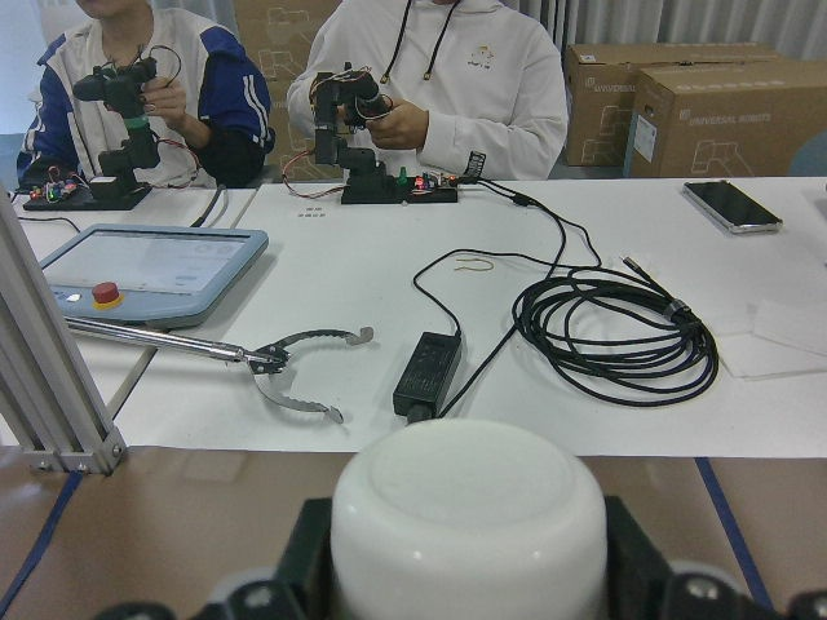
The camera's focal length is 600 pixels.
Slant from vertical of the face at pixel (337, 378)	90 deg
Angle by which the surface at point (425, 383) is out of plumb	90 deg
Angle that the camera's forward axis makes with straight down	54 deg
